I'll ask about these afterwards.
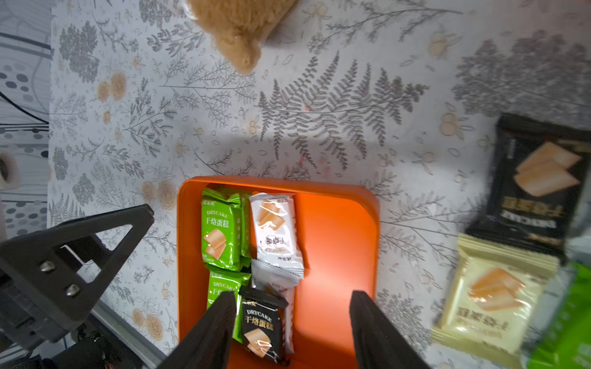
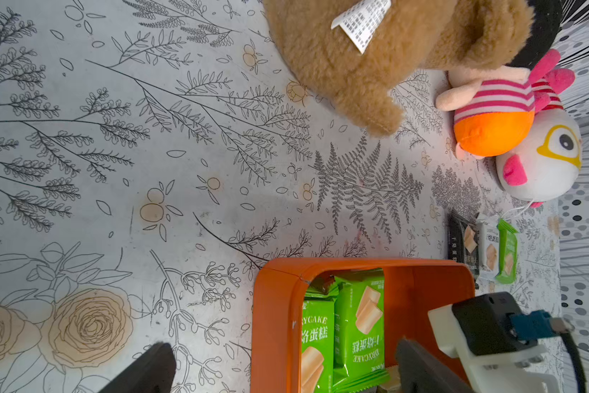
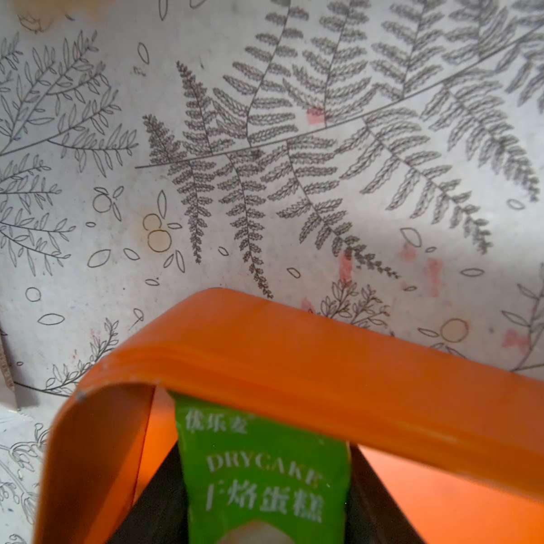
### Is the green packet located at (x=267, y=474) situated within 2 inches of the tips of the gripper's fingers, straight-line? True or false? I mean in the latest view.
true

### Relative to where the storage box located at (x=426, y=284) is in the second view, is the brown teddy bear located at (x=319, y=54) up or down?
up

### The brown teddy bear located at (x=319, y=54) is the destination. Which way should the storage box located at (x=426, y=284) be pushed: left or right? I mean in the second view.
left

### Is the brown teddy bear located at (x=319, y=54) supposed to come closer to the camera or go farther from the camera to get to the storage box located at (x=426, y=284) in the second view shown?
farther

